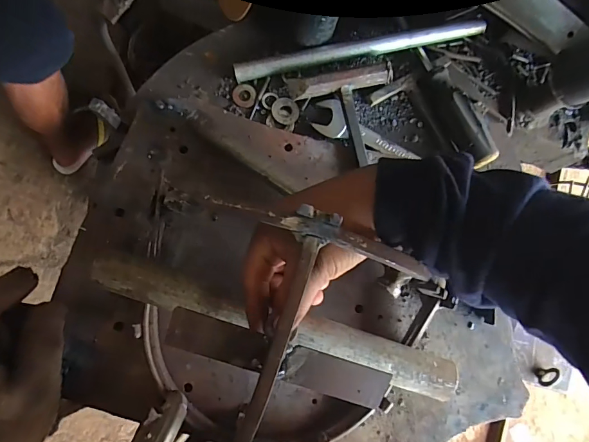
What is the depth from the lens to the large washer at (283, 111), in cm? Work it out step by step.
Opposite edges: (285, 97), (286, 125)
Physical size across the view ≈ 2.8 cm
Size in the image = √((286 − 285)² + (125 − 97)²) = 28 px
Focal length ≈ 390 px
Distance from the camera = focal length × physical size ÷ size in the image = 390 × 2.8 ÷ 28 = 39.0 cm
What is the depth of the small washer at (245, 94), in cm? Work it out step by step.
Opposite edges: (231, 94), (256, 94)
Physical size across the view ≈ 2.5 cm
Size in the image = 256 − 231 = 25 px
Distance from the camera = focal length × physical size ÷ size in the image = 390 × 2.5 ÷ 25 = 39.0 cm
